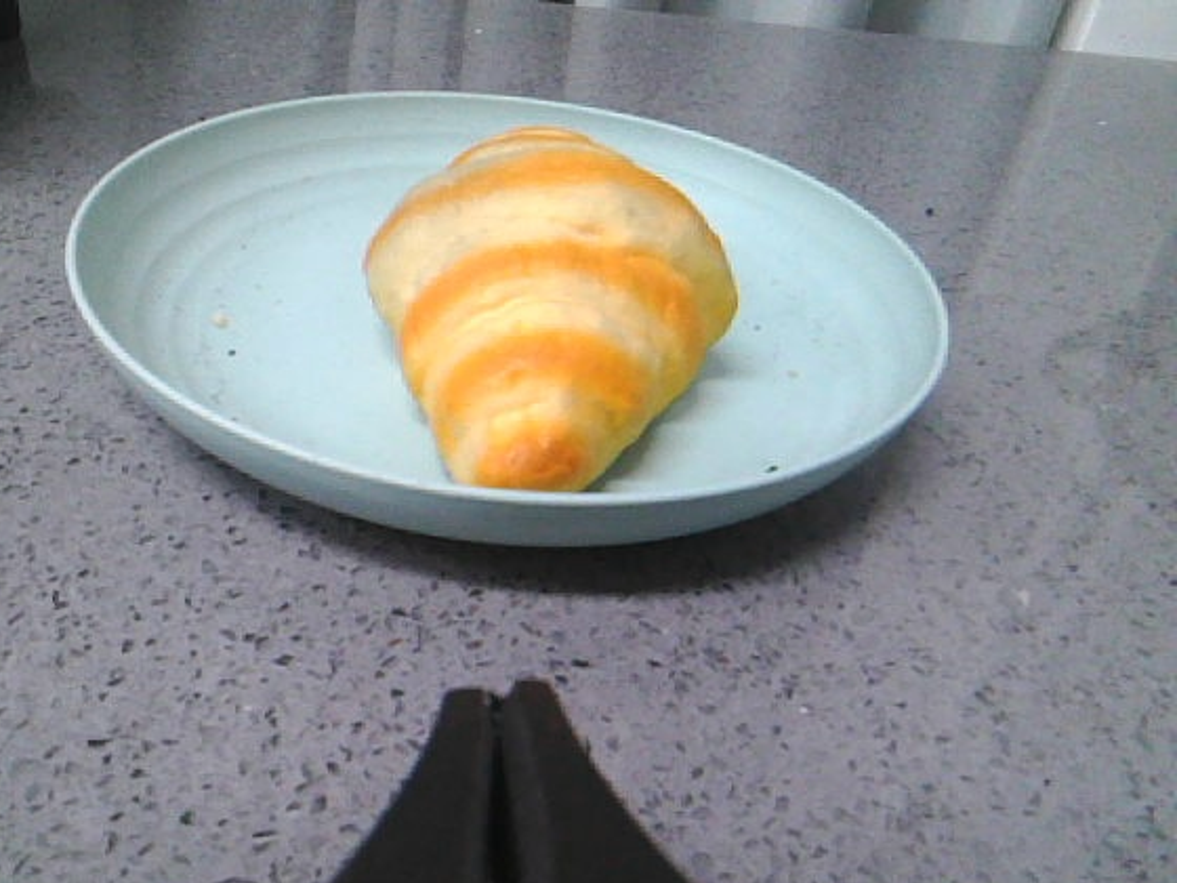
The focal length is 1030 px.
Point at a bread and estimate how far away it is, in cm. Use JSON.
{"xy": [547, 295], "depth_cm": 20.5}
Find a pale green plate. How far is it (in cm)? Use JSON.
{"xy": [213, 276], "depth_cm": 26.7}
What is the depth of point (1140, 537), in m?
0.23
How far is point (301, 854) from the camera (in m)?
0.15
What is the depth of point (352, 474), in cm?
17.5
